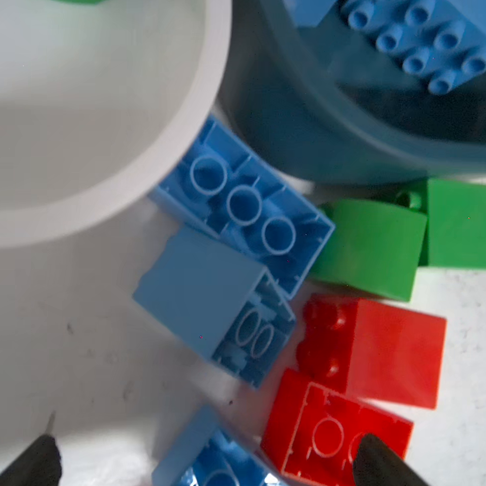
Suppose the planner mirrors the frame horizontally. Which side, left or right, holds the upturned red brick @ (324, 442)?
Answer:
left
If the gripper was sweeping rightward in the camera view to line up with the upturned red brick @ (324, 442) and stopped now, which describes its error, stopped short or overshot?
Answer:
stopped short
